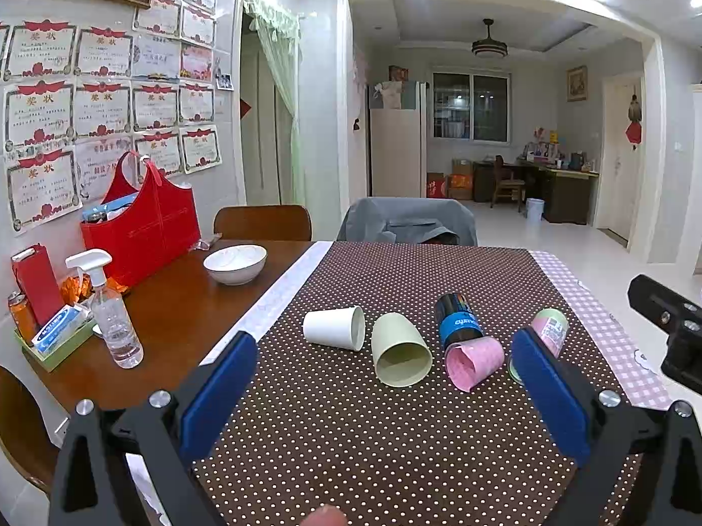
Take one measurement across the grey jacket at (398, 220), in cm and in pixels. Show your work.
Physical span ~ 50.5 cm
Edge pixels: (343, 219), (475, 222)
Span in pixels = sqrt((475 - 343)**2 + (222 - 219)**2) = 132 px
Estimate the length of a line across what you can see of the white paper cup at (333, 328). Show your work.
Physical span ~ 6.0 cm
Edge pixels: (333, 309), (333, 347)
Span in pixels = 347 - 309 = 38 px
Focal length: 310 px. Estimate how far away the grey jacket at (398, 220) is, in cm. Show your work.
Depth = focal length * physical span / span in pixels = 310 * 50.5 / 132 = 118.6 cm
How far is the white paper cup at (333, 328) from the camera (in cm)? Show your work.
Depth = focal length * physical span / span in pixels = 310 * 6.0 / 38 = 48.9 cm
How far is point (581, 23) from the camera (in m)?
2.42
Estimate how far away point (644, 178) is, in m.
2.36
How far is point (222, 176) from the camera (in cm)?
143.0
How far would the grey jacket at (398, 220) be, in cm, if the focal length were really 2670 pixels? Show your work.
Depth = focal length * physical span / span in pixels = 2670 * 50.5 / 132 = 1021.5 cm
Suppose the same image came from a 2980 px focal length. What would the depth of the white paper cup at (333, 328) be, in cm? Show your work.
Depth = focal length * physical span / span in pixels = 2980 * 6.0 / 38 = 470.5 cm
